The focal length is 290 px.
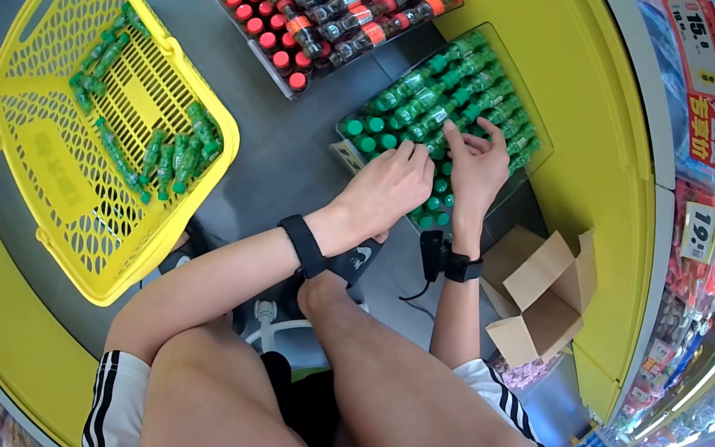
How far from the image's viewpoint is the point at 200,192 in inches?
9.54

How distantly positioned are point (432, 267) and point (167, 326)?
339 mm

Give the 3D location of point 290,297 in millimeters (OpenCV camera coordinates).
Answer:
(-130, 142, 538)

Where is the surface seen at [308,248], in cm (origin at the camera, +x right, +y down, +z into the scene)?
(-4.7, 2.4, 27.7)

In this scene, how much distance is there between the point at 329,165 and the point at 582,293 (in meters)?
0.606

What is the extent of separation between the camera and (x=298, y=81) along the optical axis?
347 millimetres

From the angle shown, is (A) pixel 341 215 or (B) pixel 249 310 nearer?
(A) pixel 341 215

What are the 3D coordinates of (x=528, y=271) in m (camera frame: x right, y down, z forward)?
(0.307, 0.086, 0.451)

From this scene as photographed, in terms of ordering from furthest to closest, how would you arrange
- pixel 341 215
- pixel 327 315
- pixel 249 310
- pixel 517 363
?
1. pixel 517 363
2. pixel 249 310
3. pixel 327 315
4. pixel 341 215

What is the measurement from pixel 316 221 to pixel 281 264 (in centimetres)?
5.6

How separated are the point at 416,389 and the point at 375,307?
418mm

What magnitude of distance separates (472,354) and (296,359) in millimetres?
466

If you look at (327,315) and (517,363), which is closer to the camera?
(327,315)

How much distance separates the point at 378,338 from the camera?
0.931 feet

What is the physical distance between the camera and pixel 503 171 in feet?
1.112

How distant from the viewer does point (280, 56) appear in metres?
0.331

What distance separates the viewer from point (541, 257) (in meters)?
0.446

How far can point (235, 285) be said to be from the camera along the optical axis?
0.246 meters

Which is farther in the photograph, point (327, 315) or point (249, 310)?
point (249, 310)

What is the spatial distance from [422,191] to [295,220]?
147 millimetres

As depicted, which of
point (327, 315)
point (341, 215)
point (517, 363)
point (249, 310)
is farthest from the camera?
point (517, 363)

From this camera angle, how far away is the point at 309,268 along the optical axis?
0.918 ft

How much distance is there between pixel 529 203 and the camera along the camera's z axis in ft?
2.024
